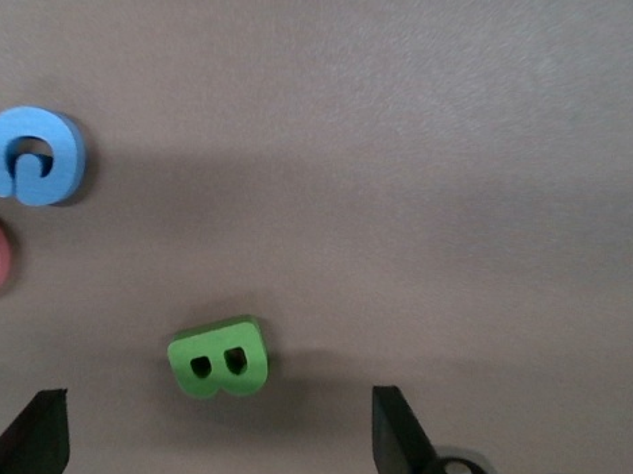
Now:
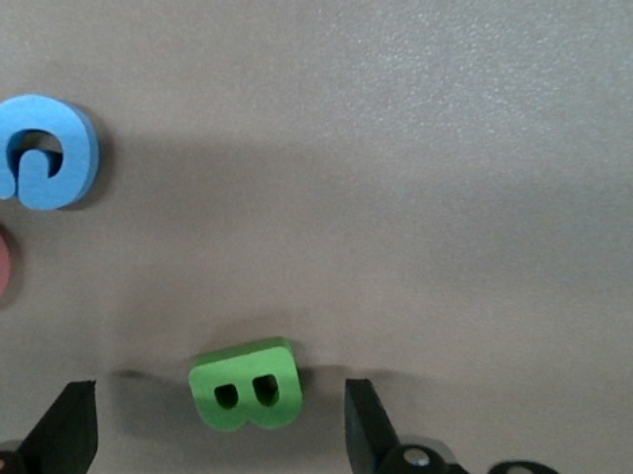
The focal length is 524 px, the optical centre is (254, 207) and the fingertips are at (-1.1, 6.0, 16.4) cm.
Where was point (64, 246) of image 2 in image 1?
[57, 238]
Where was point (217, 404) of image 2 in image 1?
[193, 374]
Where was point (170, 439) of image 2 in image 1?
[154, 408]
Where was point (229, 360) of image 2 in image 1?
[202, 335]
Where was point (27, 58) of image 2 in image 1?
[21, 75]
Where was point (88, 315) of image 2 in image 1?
[80, 298]
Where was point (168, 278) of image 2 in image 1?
[149, 265]
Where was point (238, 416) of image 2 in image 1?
[211, 385]
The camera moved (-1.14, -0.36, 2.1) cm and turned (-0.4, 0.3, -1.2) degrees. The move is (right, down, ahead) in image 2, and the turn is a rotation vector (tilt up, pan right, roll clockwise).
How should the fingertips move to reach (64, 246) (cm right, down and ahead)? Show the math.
In image 1: (57, 238)
Lens distortion: small
Without the rotation = (57, 238) rotated by (0.4, -0.3, 1.2) degrees = (53, 230)
Shift in y = 230 - 246 = -16 px
Pixels from centre = 230 - 207 = 23 px
Depth = (focal length * move down - pixels from centre * move ahead) / shift = (524 * (-0.36) - 23 * 2.1) / (-16) = (-188.64 - 48.3) / (-16) = -236.94 / (-16) = 14.8 cm
Right of the camera = (x - centre x) * depth / focal length = (64 - 254) * 14.8 / 524 = -5.4 cm
Down from the camera = (y - centre y) * depth / focal length = (246 - 207) * 14.8 / 524 = 1.1 cm
Offset = (right, down, depth) - fingertips = (-5.4, 1.1, 14.8) - (-1.1, 6.0, 16.4) = (-4.3, -4.9, -1.6) cm
Is that point where the fingertips would close? no
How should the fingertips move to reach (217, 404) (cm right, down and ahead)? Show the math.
In image 1: (193, 374)
Lens distortion: small
Without the rotation = (193, 374) rotated by (0.4, -0.3, 1.2) degrees = (187, 369)
Shift in y = 369 - 404 = -35 px
Pixels from centre = 369 - 207 = 162 px
Depth = (focal length * move down - pixels from centre * move ahead) / shift = (524 * (-0.36) - 162 * 2.1) / (-35) = (-188.64 - 340.2) / (-35) = -528.84 / (-35) = 15.1 cm
Right of the camera = (x - centre x) * depth / focal length = (217 - 254) * 15.1 / 524 = -1.1 cm
Down from the camera = (y - centre y) * depth / focal length = (404 - 207) * 15.1 / 524 = 5.7 cm
Offset = (right, down, depth) - fingertips = (-1.1, 5.7, 15.1) - (-1.1, 6.0, 16.4) = (0.0, -0.3, -1.3) cm
Is that point where the fingertips would close? yes
